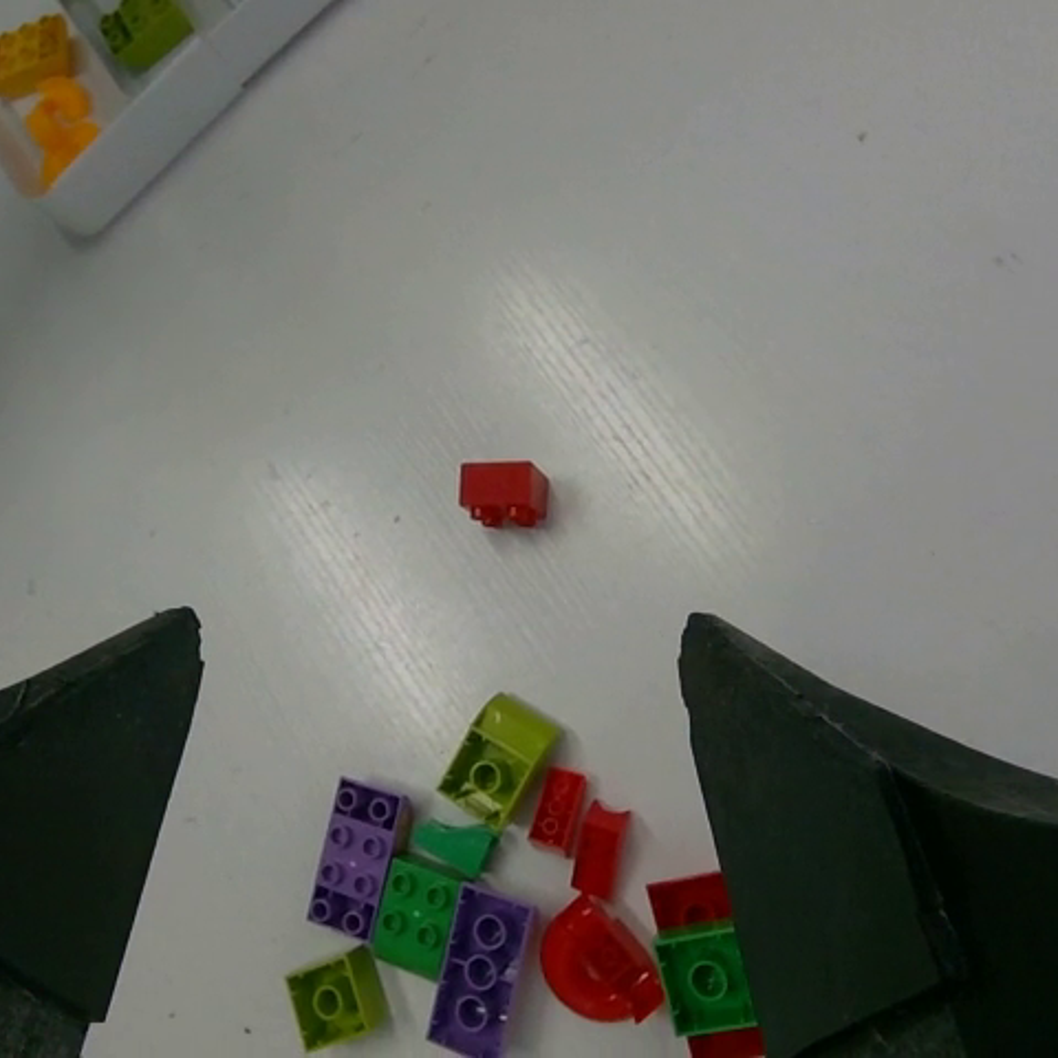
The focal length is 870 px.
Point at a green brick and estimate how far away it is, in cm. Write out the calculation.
Pixel: (505, 748)
Opposite edges: (468, 811), (529, 709)
Size in the image = √((529 - 468)² + (811 - 709)²) = 119 px
True size ≈ 4.9 cm
Distance = focal length · true size / size in the image = 870 · 4.9 / 119 = 35.8 cm
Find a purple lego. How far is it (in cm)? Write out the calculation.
Pixel: (490, 931)
Opposite edges: (443, 964), (516, 981)
Size in the image = √((516 - 443)² + (981 - 964)²) = 75 px
True size ≈ 3.1 cm
Distance = focal length · true size / size in the image = 870 · 3.1 / 75 = 36.0 cm
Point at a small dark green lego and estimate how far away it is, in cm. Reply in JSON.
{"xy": [702, 964], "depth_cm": 30.1}
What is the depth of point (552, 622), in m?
0.382
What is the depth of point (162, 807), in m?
0.134
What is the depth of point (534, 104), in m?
0.434
